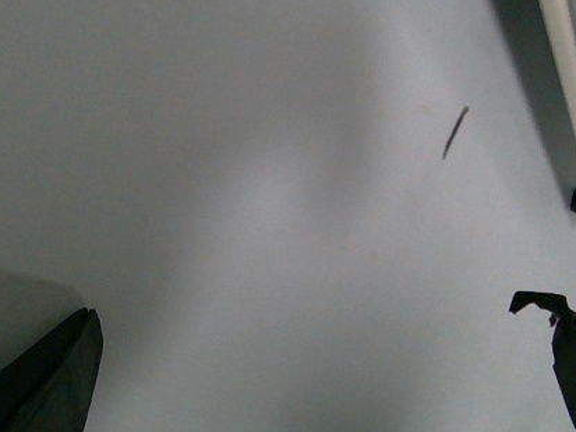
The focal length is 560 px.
Does the spot at (x=445, y=106) lie beyond 420 mm of the camera?
=> no
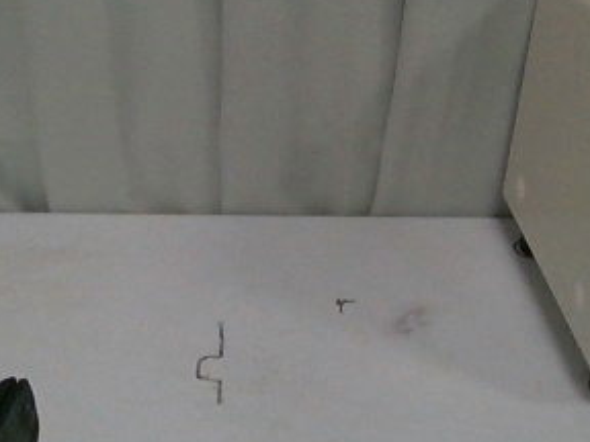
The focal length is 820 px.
Does the spot at (x=320, y=13) lie beyond 900 mm of the camera?
=> no
